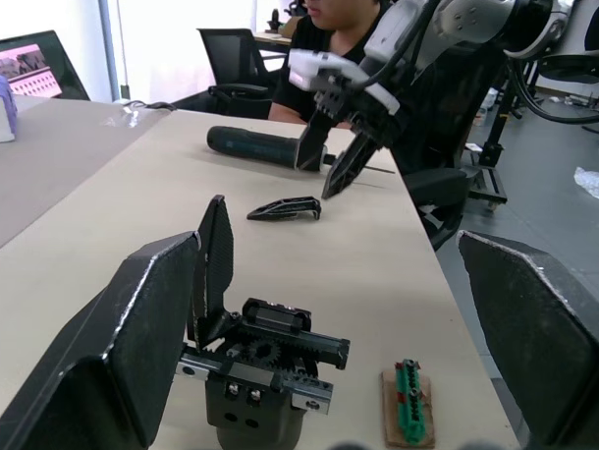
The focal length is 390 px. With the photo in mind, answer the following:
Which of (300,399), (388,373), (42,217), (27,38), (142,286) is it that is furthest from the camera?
(27,38)

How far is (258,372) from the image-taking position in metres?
0.178

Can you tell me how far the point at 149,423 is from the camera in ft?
0.229

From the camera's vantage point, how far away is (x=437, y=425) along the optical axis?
9.05 inches

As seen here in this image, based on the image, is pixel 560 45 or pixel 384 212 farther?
pixel 384 212

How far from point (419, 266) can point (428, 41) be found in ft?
0.660

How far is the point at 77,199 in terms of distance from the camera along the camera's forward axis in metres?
0.425

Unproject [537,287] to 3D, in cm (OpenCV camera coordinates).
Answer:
(4.3, 1.1, 7.1)

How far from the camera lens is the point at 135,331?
0.065m

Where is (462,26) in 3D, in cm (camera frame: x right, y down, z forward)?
(13.7, -16.7, 32.3)

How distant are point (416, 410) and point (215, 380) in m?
0.120

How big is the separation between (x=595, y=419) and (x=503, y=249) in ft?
0.109

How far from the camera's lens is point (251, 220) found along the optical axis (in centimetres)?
41.5

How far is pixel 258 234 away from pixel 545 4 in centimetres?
31.3

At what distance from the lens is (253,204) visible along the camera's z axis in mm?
444

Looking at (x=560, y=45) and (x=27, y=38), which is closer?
(x=560, y=45)

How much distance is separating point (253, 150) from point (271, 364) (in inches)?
15.68

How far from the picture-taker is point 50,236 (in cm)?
36.5

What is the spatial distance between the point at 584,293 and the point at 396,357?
0.219 m

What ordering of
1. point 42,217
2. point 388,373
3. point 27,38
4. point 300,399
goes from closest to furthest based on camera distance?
point 300,399 → point 388,373 → point 42,217 → point 27,38

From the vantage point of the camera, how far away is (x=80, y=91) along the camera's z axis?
103.0 cm

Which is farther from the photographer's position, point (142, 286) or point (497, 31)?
point (497, 31)

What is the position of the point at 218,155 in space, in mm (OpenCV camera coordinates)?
(-118, -101, 566)
